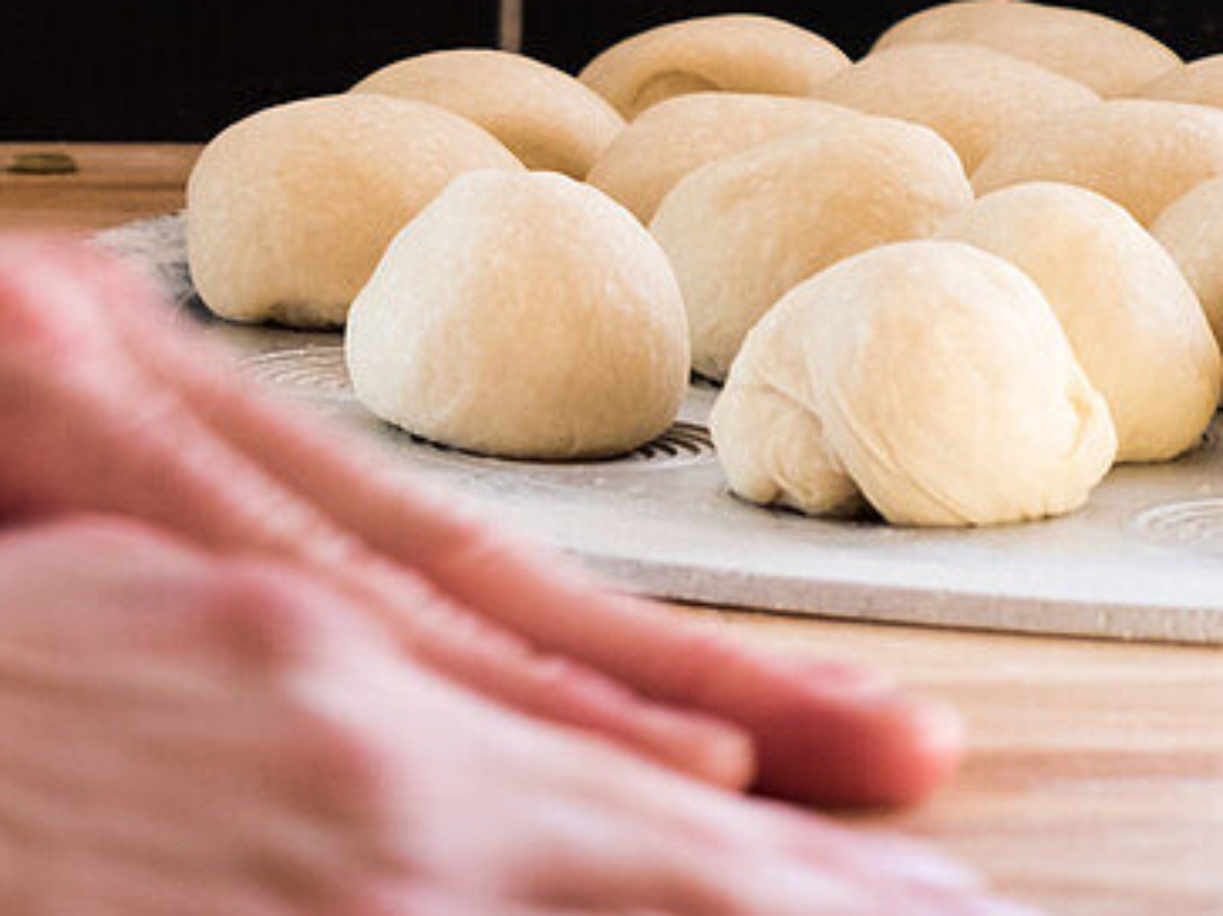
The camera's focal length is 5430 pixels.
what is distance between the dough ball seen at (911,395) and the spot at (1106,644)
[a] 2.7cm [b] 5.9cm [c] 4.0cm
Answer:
b
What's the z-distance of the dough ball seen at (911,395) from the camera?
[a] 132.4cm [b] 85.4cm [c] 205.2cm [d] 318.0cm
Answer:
b
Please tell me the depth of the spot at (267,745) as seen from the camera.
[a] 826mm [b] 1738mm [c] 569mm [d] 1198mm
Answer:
c
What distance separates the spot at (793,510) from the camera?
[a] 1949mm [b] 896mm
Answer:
b
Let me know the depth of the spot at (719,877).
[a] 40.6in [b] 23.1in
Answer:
b
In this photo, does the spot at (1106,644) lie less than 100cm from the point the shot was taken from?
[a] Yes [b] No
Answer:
a
